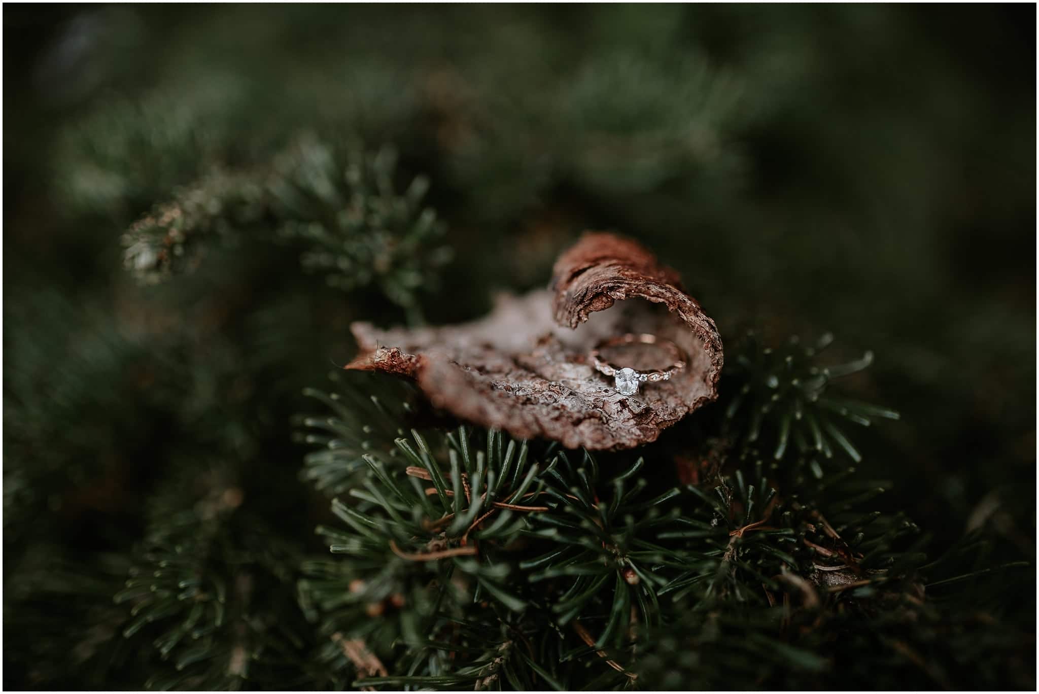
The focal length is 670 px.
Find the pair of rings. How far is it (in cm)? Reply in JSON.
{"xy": [631, 375], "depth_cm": 14.5}
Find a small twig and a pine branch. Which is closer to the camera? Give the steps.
Small twig: pixel (430, 554), depth ≈ 13.3 cm
Pine branch: pixel (305, 217), depth ≈ 19.0 cm
Comparison: 13.3 < 19.0
Closer to the camera: small twig
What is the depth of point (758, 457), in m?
0.155
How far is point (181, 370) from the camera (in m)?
0.207
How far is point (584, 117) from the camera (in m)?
0.227
